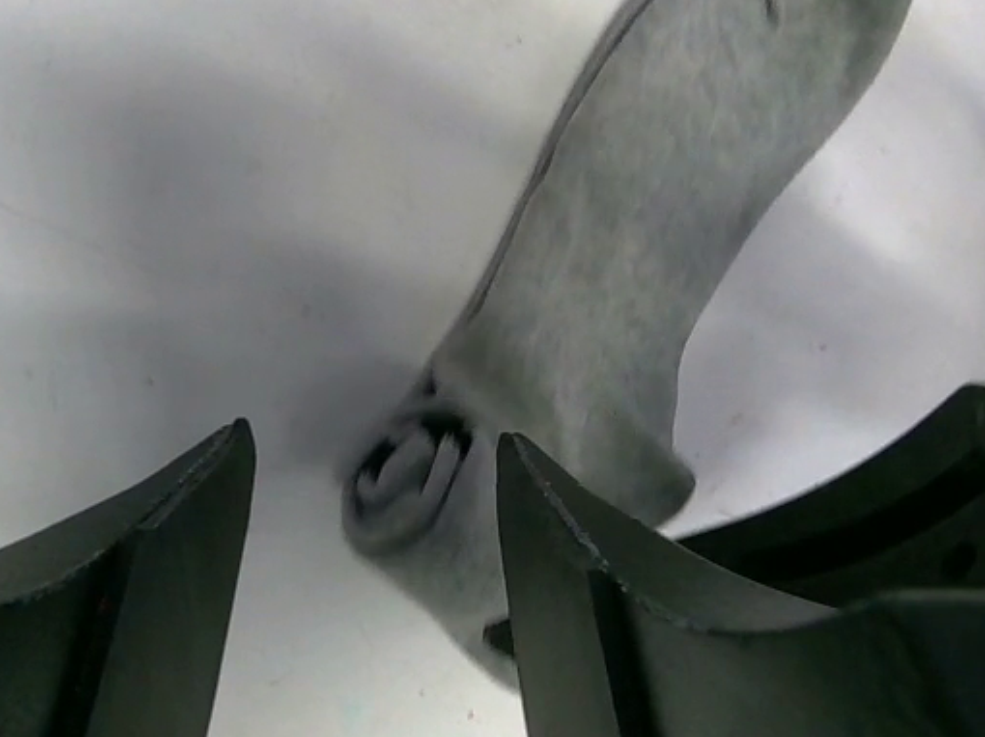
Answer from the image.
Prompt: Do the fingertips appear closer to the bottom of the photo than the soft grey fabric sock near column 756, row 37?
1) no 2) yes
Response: 2)

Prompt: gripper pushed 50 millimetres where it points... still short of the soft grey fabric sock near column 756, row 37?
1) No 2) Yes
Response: 2)

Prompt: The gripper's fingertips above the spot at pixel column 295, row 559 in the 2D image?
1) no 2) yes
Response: 2)

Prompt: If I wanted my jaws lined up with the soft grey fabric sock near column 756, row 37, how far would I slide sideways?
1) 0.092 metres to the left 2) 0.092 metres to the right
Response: 2)

